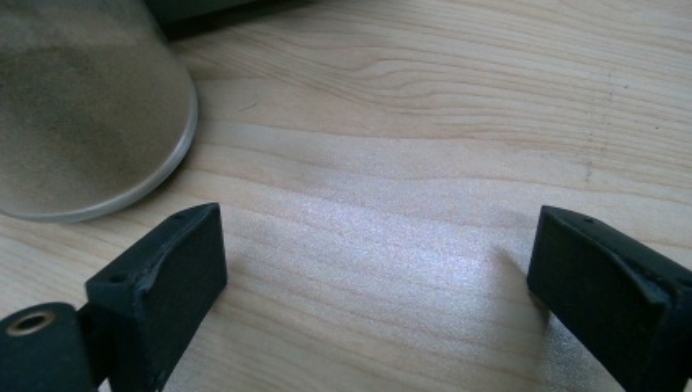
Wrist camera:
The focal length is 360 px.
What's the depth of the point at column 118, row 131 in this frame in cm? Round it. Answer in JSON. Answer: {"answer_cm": 12}
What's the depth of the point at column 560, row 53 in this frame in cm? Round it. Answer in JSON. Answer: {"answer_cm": 17}
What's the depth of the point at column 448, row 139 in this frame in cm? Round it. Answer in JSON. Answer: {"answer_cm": 16}
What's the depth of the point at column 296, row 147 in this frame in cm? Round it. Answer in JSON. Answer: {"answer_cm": 16}
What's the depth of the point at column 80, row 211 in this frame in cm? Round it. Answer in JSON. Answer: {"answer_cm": 13}
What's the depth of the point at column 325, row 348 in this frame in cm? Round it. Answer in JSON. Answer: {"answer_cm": 12}
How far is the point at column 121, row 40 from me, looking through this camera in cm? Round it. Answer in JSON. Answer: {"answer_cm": 12}
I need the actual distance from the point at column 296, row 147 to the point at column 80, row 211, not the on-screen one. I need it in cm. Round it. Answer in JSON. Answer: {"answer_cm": 9}
